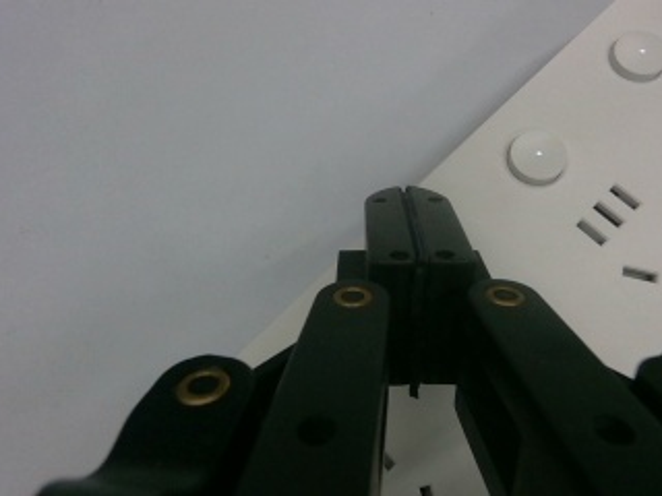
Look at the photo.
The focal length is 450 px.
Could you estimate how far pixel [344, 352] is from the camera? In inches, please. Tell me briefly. 2.4 in from the camera.
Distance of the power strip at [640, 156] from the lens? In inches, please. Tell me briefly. I'd say 4.1 in.
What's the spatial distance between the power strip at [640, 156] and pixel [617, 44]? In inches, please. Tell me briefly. roughly 1.3 in
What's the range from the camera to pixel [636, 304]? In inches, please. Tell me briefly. Its depth is about 3.7 in.
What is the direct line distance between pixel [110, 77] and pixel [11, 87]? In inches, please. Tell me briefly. 1.6 in or so.
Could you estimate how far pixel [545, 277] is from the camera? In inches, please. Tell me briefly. About 3.9 in.
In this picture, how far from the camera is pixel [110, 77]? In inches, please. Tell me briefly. Somewhere near 7.0 in.
